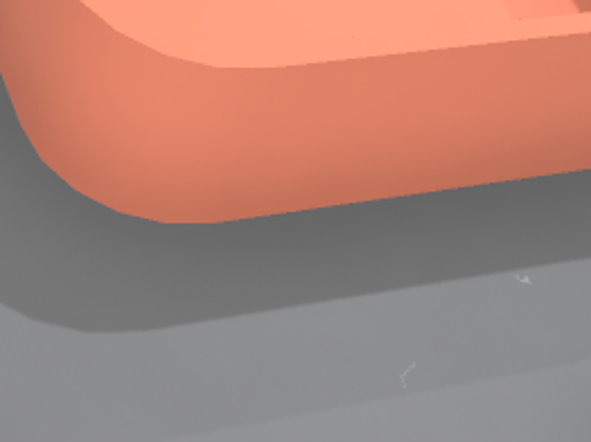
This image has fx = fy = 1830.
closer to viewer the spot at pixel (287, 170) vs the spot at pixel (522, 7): spot at pixel (287, 170)
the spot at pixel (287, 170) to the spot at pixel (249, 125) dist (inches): 1
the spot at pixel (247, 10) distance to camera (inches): 23
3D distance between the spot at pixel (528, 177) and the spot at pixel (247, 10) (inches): 4
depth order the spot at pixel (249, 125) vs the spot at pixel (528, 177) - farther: spot at pixel (528, 177)
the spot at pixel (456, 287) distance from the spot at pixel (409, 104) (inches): 2
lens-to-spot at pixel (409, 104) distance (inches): 20
